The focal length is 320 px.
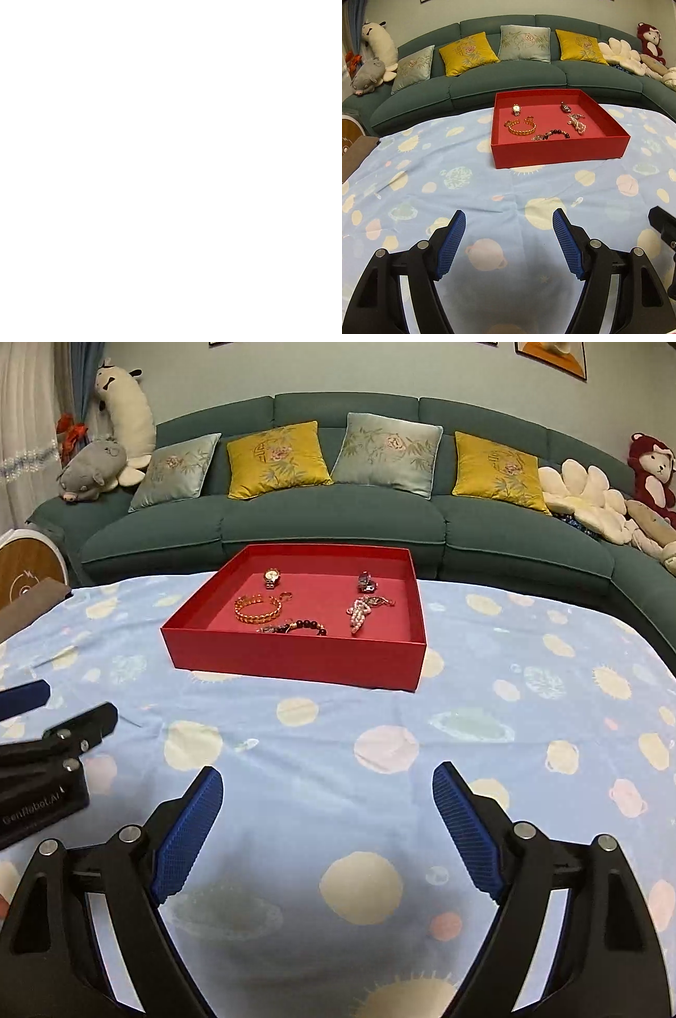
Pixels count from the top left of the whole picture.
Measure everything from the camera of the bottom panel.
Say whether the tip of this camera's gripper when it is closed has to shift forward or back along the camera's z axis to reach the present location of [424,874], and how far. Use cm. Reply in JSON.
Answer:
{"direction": "forward", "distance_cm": 3.0}

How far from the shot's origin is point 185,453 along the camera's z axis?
1069 millimetres

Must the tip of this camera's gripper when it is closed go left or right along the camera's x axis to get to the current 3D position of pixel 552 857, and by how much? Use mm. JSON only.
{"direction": "right", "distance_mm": 58}

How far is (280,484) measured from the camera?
3.515 feet

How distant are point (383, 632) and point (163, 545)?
953 millimetres

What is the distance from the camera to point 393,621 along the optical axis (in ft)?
1.18

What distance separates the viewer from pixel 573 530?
0.85 meters

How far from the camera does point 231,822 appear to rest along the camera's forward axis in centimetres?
18.5

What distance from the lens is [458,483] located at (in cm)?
105.6

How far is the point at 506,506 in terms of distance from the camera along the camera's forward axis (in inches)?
36.47

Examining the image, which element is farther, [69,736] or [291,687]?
[291,687]

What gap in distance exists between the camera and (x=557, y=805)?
183 mm

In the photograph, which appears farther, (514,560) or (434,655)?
(514,560)

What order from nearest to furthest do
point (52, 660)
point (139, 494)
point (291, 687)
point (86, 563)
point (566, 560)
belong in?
1. point (291, 687)
2. point (52, 660)
3. point (566, 560)
4. point (86, 563)
5. point (139, 494)

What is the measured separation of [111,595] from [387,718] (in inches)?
19.68

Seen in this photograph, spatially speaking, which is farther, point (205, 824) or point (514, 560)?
point (514, 560)

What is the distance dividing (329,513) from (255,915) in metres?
0.97

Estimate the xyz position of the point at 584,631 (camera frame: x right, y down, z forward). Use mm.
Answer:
(359, -70, 359)

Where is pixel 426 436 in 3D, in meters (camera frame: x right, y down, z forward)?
(0.377, -0.996, 1.003)

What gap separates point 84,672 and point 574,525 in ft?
4.99

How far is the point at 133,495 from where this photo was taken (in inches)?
45.58

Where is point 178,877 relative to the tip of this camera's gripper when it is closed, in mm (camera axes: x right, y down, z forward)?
(-39, 18, -63)

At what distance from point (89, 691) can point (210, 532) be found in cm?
81.1

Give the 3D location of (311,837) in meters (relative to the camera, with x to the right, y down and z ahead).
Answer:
(-0.015, 0.097, 0.180)

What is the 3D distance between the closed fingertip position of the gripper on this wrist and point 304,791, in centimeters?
8.6

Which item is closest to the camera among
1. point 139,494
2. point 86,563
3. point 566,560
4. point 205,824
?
point 205,824

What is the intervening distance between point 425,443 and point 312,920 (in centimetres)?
144.8
